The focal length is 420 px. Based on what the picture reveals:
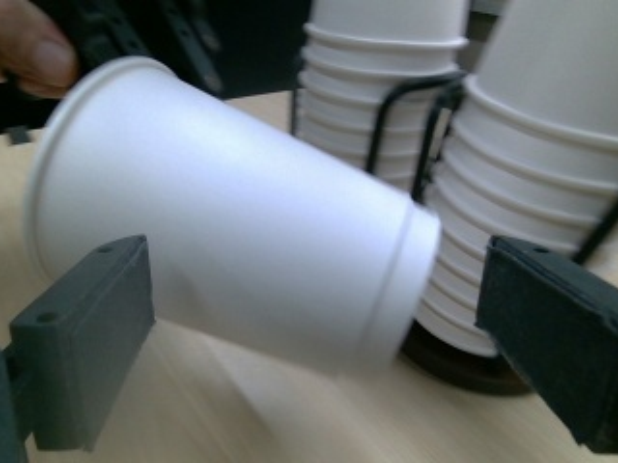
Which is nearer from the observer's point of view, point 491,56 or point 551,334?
point 551,334

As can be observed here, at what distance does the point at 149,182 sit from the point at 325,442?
13.5cm

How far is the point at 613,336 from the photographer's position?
0.221 feet

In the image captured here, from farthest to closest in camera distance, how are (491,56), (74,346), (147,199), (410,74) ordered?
1. (410,74)
2. (491,56)
3. (147,199)
4. (74,346)

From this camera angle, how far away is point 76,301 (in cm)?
6.4

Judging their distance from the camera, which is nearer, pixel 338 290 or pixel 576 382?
pixel 576 382

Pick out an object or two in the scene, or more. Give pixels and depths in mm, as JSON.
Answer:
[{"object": "cup", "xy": [236, 232], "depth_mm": 120}]

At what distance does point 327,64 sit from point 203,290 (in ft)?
0.487

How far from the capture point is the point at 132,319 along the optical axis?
8.3 centimetres

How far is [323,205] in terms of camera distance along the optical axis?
12.6 centimetres

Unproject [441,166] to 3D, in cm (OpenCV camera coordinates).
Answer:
(6.2, -3.1, 20.4)

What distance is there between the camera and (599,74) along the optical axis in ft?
0.482

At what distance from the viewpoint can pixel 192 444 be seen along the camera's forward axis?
0.573ft

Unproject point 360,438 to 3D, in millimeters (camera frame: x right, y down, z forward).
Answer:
(22, 91, 186)

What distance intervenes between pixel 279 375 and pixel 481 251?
0.366 feet

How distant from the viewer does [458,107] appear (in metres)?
0.198

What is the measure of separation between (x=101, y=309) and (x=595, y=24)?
170 millimetres

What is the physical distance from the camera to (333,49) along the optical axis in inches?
8.60
